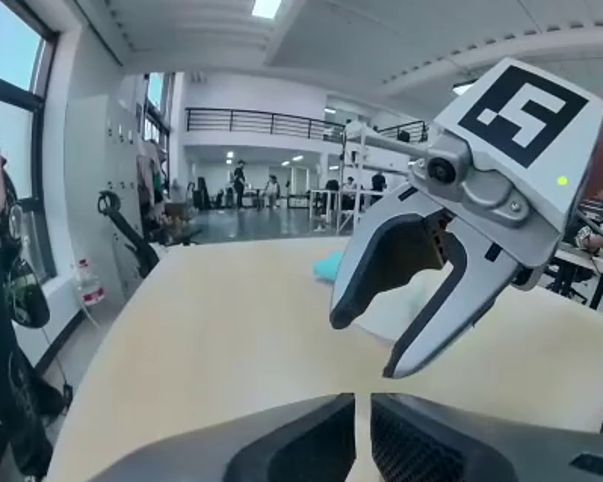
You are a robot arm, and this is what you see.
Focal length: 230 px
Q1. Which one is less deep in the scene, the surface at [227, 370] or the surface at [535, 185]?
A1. The surface at [535, 185].

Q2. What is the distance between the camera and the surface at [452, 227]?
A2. 4.4 in.

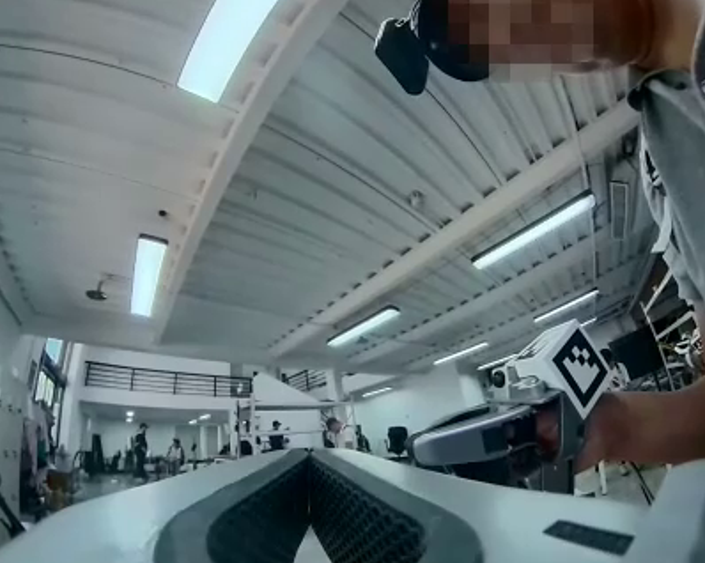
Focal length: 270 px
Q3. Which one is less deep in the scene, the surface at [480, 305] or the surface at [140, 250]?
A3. The surface at [140, 250].

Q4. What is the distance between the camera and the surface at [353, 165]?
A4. 71.9 in.

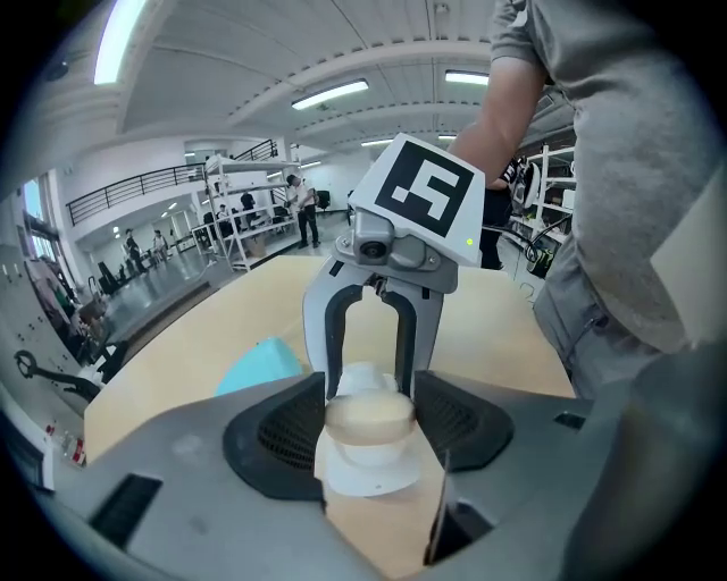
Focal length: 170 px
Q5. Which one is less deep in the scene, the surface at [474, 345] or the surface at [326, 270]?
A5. The surface at [326, 270].

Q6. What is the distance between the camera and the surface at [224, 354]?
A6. 12.2 in.

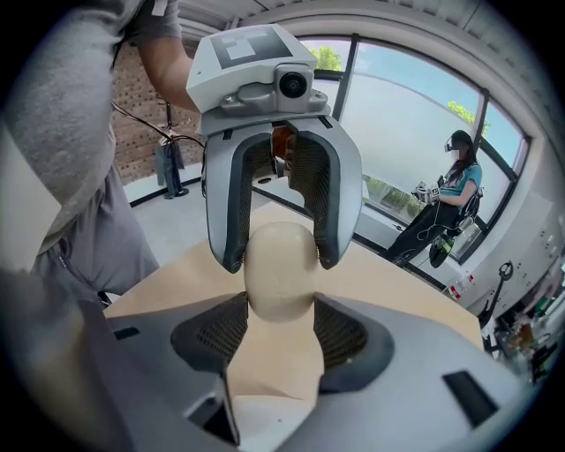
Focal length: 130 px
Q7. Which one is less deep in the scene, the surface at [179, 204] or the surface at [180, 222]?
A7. The surface at [180, 222].

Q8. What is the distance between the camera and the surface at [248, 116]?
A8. 3.6 in.

